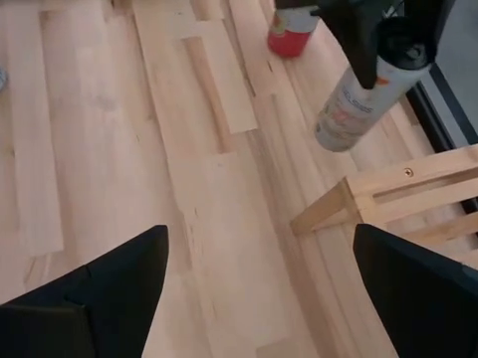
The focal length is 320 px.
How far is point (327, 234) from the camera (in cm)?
41.7
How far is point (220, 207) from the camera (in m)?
0.411
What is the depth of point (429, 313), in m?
0.072
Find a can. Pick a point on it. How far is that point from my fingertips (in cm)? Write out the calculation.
Where the fingertips would meet: pixel (265, 235), depth ≈ 10.9 cm
Can: pixel (293, 26), depth ≈ 44.2 cm
Ahead = object depth − fingertip depth = 44.2 − 10.9 = 33.3 cm
Right of the fingertips ≈ 7.1 cm
Down from the fingertips ≈ -23.2 cm
Straight-line distance = √(ahead² + right² + down²) = √(33.3² + 7.1² + (-23.2)²) = 41.2 cm
